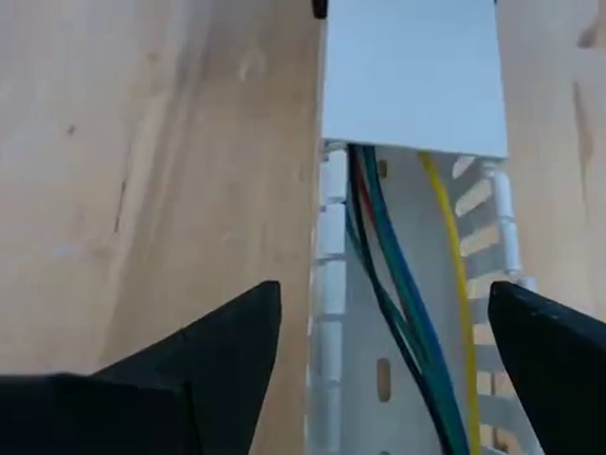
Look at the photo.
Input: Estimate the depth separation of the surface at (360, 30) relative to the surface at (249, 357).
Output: 44 millimetres
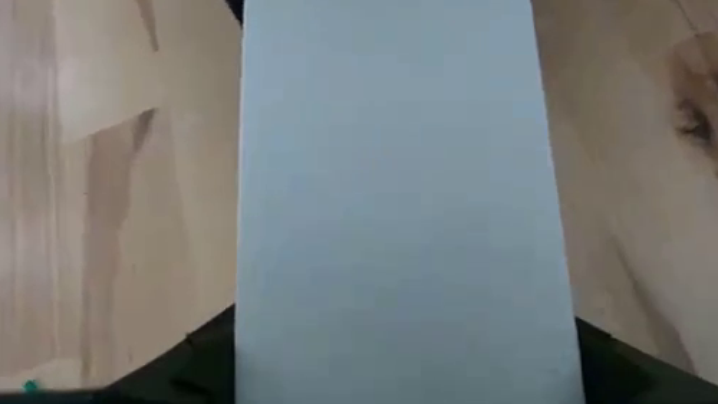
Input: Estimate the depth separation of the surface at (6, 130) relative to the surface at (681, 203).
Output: 75 millimetres
